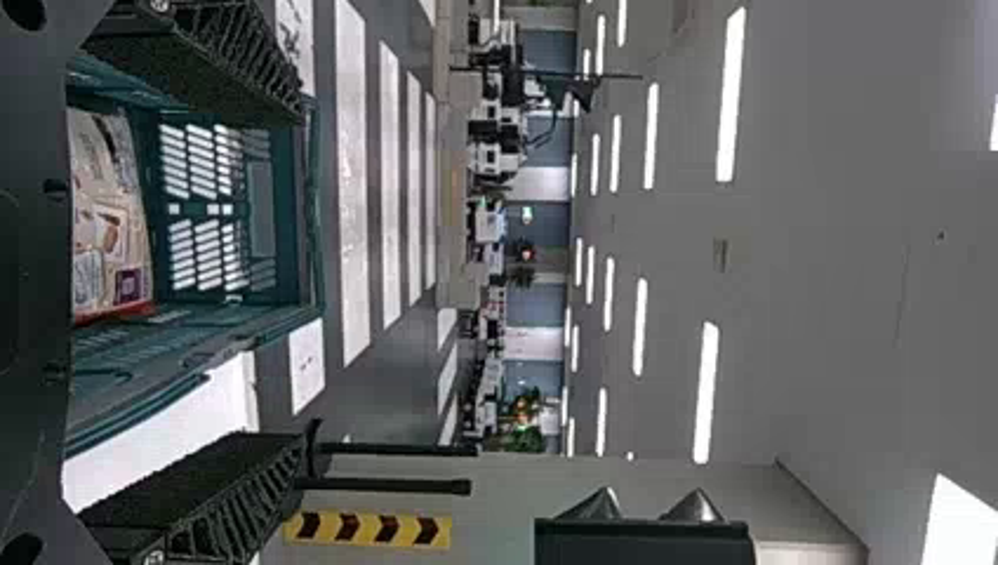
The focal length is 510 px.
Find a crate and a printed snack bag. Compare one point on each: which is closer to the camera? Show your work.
Crate: at (227, 177), depth ≈ 47.3 cm
Printed snack bag: at (111, 257), depth ≈ 36.3 cm
Comparison: 36.3 < 47.3
Answer: printed snack bag
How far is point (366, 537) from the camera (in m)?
2.408
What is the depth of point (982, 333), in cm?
175.3
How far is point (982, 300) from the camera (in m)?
1.756
